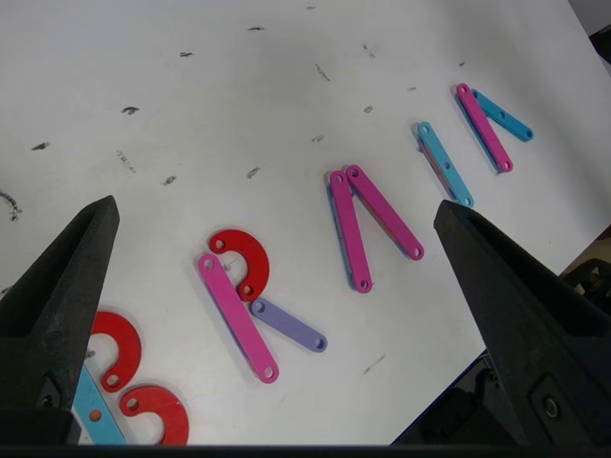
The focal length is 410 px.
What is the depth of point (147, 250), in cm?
36.8
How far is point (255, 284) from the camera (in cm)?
38.9
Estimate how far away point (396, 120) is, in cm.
49.3
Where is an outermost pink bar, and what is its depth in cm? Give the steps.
Pixel: (470, 105)
Edge pixels: (459, 84), (508, 171)
Span in the image = sqrt((508 - 459)^2 + (171 - 84)^2) = 100 px
Physical span ≈ 12.9 cm
Distance from the camera = focal length * physical span / span in the image = 410 * 12.9 / 100 = 52.9 cm
